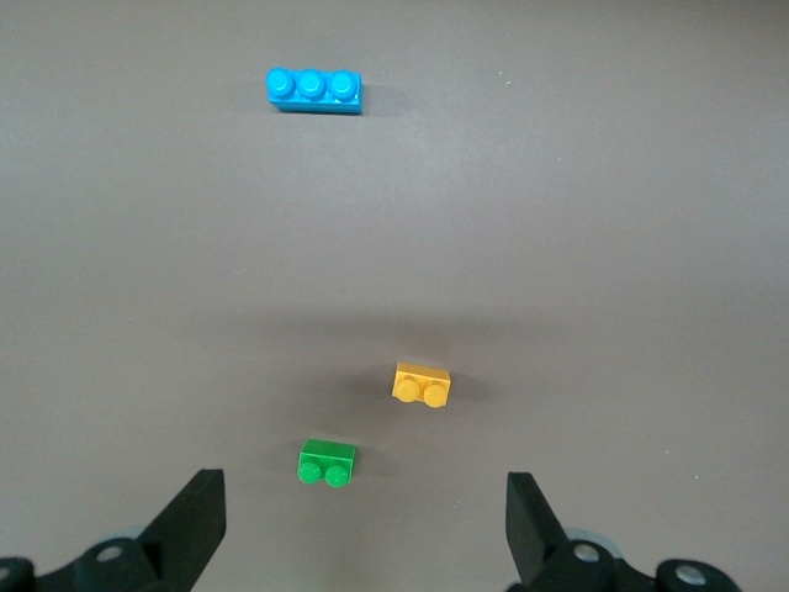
**Question:** my fingertips and the yellow block: how far apart in cm? Leave out the unit.
**Answer:** 37.7

**Question:** The blue three-stud brick near <311, 91> is on the left or the right of the end effector?
**Answer:** left

**Question:** What is the remaining forward travel for the fingers to reach the blue three-stud brick near <311, 91> in cm? Leave out the unit.
**Answer:** 33.8

**Question:** By how much, and which way, is the green brick near <327, 461> off to the side of the gripper in cm?
**Answer:** 7.3 to the left

**Question:** Question for the scene: gripper goes 30 cm ahead in its facing direction — is the green brick near <327, 461> still beyond it?
**Answer:** yes

